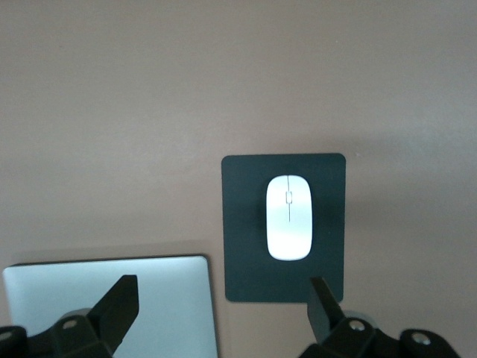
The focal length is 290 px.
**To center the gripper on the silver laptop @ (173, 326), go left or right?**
left

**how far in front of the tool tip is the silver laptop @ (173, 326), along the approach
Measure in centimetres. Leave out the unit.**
23.6

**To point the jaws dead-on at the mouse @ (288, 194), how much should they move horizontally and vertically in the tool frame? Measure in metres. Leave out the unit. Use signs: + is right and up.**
[0.071, 0.028]

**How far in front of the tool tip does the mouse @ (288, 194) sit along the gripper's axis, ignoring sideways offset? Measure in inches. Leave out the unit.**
8.3

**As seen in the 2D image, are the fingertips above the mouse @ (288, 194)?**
no

